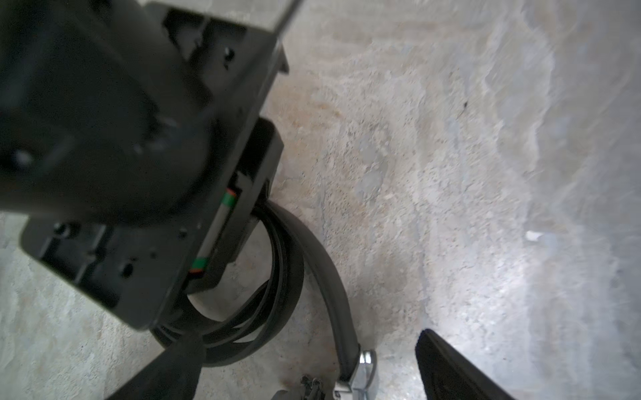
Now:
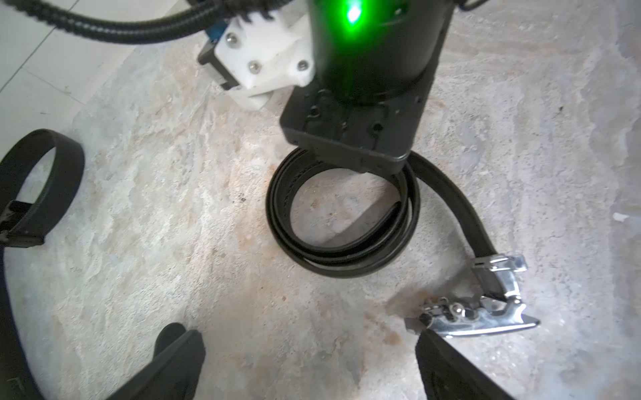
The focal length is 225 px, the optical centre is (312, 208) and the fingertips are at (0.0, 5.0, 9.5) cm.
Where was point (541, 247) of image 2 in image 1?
[453, 282]
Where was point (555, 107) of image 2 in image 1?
[459, 103]
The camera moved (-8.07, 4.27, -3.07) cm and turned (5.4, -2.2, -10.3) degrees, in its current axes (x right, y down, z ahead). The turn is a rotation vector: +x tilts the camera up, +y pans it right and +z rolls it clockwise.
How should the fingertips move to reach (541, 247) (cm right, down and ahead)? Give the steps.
Same point in image 1: (453, 282)
Lens distortion: small
Without the rotation = (453, 282) rotated by (-5.4, 2.2, 10.3) degrees = (453, 335)
Disparity in x = 453 - 541 = -88 px
Pixels from centre = 453 - 312 = 141 px
Depth = (focal length * move right - pixels from centre * move ahead) / disparity = (225 * (-8.07) - 141 * (-3.07)) / (-88) = (-1815.75 - (-432.87)) / (-88) = -1382.88 / (-88) = 15.7 cm
Right of the camera: about 16.1 cm
Down from the camera: about 2.6 cm
Offset = (right, down, depth) - fingertips = (16.1, 2.6, 15.7) - (0.0, 5.0, 9.5) = (16.1, -2.4, 6.2) cm
Would the fingertips close on that exact spot? no
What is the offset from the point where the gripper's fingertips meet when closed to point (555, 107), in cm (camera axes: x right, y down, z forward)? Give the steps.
Same point in image 1: (459, 103)
Lens distortion: small
Without the rotation = (459, 103) rotated by (-5.4, 2.2, 10.3) degrees = (481, 153)
Disparity in x = 481 - 555 = -74 px
Pixels from centre = 481 - 312 = 169 px
Depth = (focal length * move right - pixels from centre * move ahead) / disparity = (225 * (-8.07) - 169 * (-3.07)) / (-74) = (-1815.75 - (-518.83)) / (-74) = -1296.92 / (-74) = 17.5 cm
Right of the camera: about 19.0 cm
Down from the camera: about -7.5 cm
Offset = (right, down, depth) - fingertips = (19.0, -7.5, 17.5) - (0.0, 5.0, 9.5) = (19.0, -12.5, 8.0) cm
Would the fingertips close on that exact spot? no
